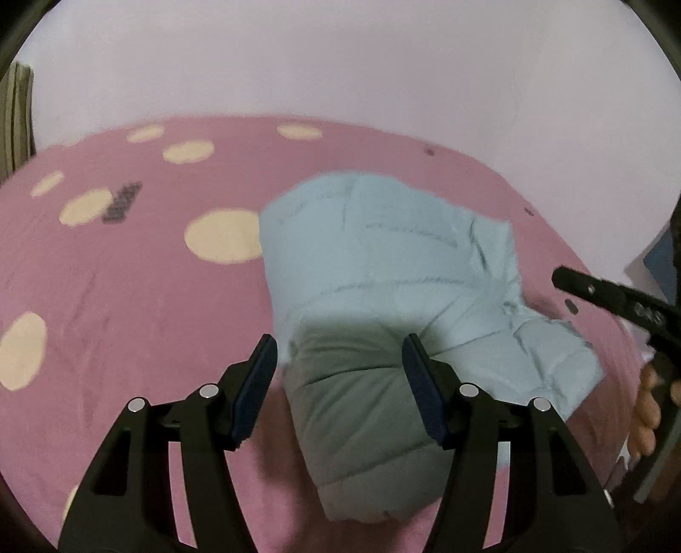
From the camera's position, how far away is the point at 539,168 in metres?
0.694

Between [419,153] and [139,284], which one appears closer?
[139,284]

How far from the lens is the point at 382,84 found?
0.603m

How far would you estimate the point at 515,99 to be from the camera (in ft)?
2.145

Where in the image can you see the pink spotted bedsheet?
(128, 298)

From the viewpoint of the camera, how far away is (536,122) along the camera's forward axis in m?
0.635

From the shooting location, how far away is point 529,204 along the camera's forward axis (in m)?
0.692

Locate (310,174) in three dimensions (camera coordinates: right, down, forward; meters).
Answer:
(-0.051, -0.163, 0.386)

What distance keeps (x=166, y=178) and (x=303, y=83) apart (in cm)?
48.3

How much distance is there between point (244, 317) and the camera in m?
0.212

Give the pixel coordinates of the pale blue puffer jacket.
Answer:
(383, 264)

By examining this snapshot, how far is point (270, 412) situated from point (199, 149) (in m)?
0.449

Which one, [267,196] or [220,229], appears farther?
[267,196]

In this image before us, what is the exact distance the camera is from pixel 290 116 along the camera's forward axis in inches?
24.45

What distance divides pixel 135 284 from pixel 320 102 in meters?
0.665

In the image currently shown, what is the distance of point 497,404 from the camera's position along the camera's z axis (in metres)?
0.069

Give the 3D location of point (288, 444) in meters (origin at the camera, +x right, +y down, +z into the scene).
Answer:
(-0.035, 0.109, 0.146)

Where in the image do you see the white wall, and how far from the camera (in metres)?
[341,55], 0.520 metres

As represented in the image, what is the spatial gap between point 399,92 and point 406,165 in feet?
1.066

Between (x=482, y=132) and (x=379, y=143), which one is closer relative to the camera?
(x=379, y=143)
